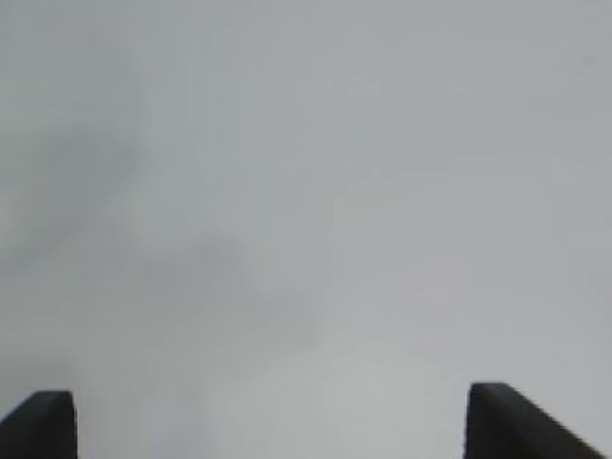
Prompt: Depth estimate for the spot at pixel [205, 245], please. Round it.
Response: 39 cm

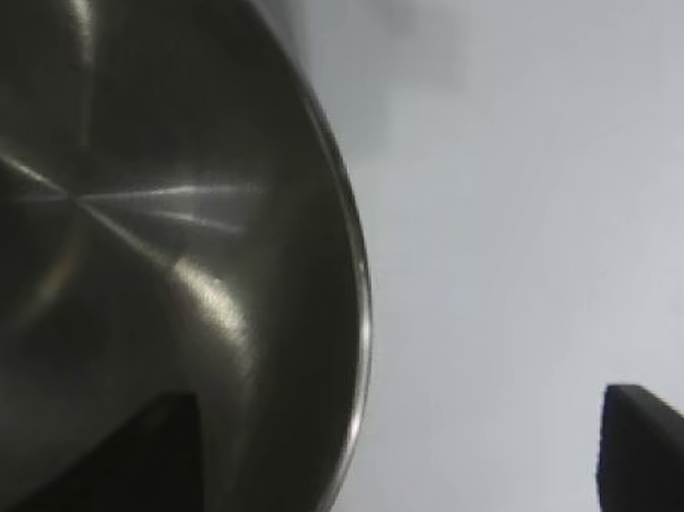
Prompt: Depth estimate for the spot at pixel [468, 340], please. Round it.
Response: 25 cm

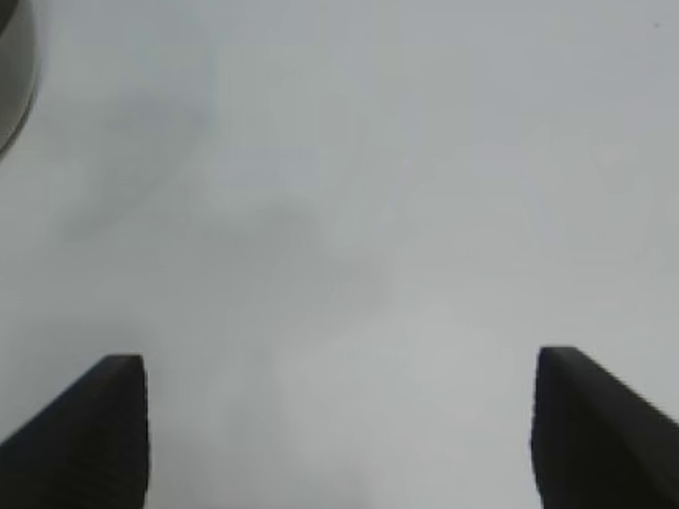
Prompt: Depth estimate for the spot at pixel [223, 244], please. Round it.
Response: 38 cm

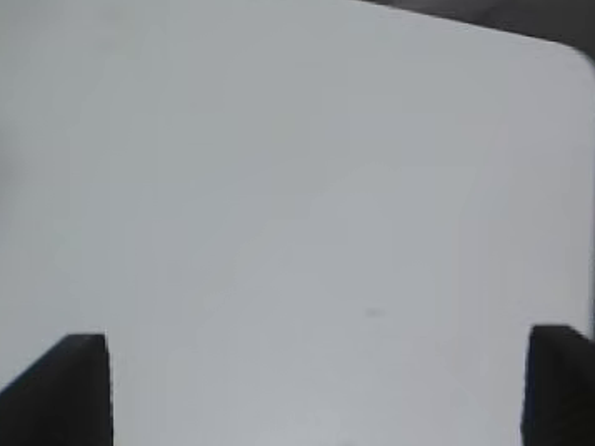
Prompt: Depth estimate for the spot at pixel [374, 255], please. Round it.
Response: 40 cm

